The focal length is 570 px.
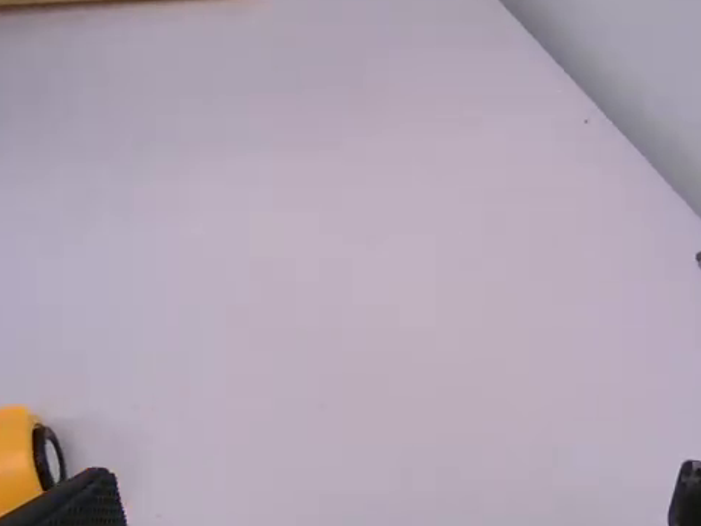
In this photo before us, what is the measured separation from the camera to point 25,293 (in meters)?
0.27

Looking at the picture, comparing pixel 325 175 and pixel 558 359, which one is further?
pixel 325 175

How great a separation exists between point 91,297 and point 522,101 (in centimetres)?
30.8

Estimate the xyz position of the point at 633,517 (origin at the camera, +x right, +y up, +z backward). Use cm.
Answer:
(12.1, -11.0, -23.2)

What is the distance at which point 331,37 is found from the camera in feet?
1.39

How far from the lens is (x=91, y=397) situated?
242 millimetres

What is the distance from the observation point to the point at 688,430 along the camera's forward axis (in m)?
0.26

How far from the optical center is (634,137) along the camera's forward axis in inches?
16.39

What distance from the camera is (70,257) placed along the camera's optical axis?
284 mm

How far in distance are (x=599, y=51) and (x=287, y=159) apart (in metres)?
0.27

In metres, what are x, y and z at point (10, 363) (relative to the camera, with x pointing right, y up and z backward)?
(-0.143, -0.043, -0.248)

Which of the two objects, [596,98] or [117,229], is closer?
[117,229]

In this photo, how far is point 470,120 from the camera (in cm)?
38.5

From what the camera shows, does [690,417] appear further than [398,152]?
No

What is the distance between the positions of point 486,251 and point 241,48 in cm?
22.3

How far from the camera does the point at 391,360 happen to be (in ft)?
0.88

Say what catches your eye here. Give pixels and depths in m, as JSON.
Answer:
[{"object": "black-rimmed wheel", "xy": [48, 458], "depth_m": 0.218}]

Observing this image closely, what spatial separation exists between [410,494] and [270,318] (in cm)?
10.3
